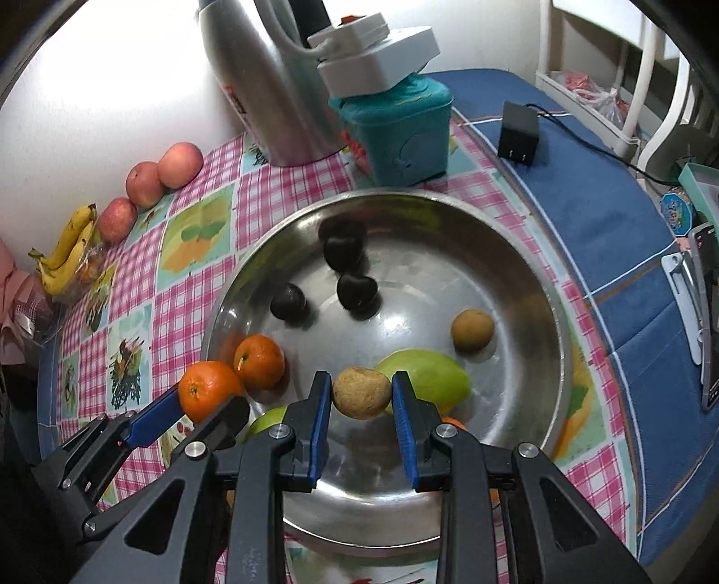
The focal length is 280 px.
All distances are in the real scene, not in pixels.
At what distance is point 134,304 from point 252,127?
0.25 meters

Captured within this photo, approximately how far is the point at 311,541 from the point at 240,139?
0.49 m

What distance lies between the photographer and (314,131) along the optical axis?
0.23 meters

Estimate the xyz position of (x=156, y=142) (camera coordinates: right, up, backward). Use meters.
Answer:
(-0.325, 0.269, -0.293)

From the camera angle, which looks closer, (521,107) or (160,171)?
(521,107)

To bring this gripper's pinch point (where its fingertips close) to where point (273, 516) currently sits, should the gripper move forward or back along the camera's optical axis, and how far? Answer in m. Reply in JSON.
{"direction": "back", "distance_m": 0.083}

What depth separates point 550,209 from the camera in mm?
184

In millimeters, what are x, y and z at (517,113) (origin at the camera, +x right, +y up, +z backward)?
(157, 192, -186)

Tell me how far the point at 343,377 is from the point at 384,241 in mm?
116

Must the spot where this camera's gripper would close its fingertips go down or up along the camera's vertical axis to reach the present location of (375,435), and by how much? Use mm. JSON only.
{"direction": "down", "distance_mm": 43}

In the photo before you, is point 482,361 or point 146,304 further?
point 146,304

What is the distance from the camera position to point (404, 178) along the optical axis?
0.674 feet

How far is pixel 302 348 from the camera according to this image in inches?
7.54

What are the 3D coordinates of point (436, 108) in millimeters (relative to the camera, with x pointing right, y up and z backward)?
(54, 139, -149)

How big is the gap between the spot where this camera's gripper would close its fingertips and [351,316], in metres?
0.07

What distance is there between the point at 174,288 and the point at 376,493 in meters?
0.27

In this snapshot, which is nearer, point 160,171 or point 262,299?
point 262,299

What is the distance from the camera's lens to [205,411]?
12.2 cm

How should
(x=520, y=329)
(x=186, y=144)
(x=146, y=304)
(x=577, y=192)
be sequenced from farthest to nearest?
(x=186, y=144), (x=146, y=304), (x=577, y=192), (x=520, y=329)

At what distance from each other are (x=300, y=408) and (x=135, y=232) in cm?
44.7

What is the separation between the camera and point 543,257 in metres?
0.17

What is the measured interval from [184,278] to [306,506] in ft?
0.80

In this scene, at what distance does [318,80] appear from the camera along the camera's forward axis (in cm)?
18.8

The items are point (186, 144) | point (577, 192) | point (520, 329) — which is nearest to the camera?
point (520, 329)

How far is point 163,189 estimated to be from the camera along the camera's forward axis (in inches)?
13.08

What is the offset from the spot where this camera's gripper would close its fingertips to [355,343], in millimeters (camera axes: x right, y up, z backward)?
(-3, 13, -55)

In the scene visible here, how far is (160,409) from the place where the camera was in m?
0.12
